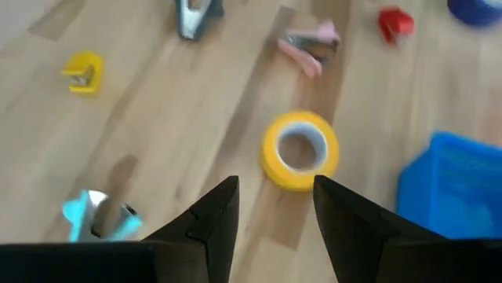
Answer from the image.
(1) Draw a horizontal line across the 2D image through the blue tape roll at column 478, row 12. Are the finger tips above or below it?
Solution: In the 2D image, the finger tips are below the blue tape roll at column 478, row 12.
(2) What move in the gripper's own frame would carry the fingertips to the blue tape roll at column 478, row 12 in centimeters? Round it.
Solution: Move 23 cm right, 9 cm up and 21 cm forward.
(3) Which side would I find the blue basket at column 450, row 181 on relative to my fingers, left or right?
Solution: Should be right.
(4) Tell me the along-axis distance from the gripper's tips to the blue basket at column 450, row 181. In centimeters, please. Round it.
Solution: Approx. 10 cm.
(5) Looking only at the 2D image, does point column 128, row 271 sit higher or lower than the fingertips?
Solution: In the 2D image, point column 128, row 271 appears lower than the fingertips.
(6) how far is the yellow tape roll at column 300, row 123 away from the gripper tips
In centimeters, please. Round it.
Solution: 11 cm, roughly.
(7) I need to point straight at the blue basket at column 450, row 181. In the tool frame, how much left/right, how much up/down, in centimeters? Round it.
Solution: Aligning the claw with the blue basket at column 450, row 181 in gripper coordinates takes 16 cm right and 5 cm down.
